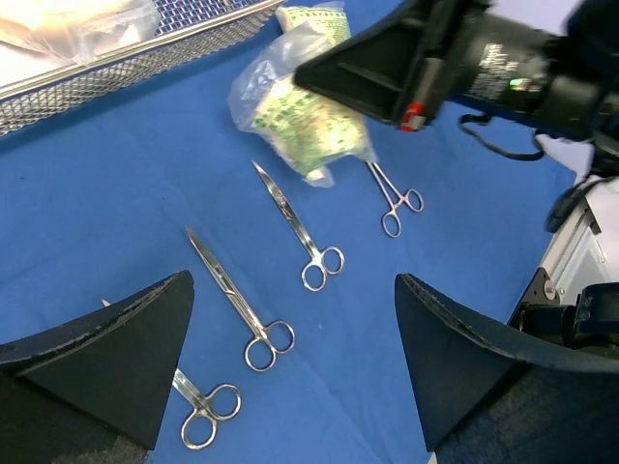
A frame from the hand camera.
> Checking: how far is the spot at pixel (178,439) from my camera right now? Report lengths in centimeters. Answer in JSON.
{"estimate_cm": 27.9}
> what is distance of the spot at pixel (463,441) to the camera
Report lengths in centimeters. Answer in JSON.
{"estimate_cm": 8.5}
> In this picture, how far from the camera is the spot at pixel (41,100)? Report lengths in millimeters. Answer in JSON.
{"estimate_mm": 235}
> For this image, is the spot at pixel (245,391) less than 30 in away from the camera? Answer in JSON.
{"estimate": true}
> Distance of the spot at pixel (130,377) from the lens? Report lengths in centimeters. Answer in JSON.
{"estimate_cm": 9.7}
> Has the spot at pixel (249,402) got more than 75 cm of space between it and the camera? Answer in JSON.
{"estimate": false}
